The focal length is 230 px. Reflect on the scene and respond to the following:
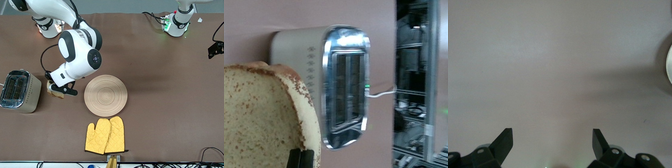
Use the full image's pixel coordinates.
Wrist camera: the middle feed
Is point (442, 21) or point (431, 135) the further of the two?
point (431, 135)

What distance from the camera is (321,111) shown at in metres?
0.431

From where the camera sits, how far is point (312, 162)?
143 millimetres

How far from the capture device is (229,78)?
17.0 centimetres

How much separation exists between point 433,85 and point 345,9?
1118mm

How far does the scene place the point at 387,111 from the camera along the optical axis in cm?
104.4

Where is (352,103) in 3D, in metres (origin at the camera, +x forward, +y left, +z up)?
(0.505, -0.035, -0.041)

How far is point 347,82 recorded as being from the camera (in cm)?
47.9

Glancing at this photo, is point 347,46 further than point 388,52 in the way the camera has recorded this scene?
No

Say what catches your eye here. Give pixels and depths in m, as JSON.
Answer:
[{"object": "bread", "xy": [246, 124], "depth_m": 0.171}, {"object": "toaster", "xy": [328, 85], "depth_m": 0.431}]

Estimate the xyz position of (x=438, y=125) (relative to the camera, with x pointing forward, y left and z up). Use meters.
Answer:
(1.762, -0.743, -0.301)

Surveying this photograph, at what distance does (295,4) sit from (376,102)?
537 mm

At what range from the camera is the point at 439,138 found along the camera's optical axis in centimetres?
180.4

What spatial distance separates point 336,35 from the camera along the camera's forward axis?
0.431 meters

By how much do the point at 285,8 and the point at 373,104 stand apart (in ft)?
1.783

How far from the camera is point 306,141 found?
15.3 centimetres

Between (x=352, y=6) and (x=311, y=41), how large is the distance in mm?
395

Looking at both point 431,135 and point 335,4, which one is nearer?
point 335,4
